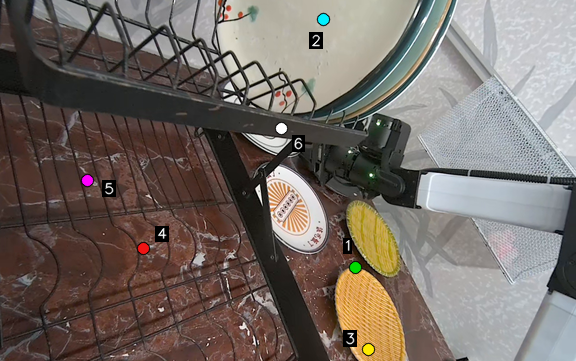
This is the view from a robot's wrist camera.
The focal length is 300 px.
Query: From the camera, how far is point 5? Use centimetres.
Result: 35.3 cm
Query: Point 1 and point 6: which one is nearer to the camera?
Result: point 6
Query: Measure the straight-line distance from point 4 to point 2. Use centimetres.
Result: 29.6 cm
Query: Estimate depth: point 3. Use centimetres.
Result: 49.1 cm
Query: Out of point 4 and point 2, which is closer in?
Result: point 2
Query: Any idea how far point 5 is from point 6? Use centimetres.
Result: 27.3 cm
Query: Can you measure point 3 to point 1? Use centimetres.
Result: 16.0 cm
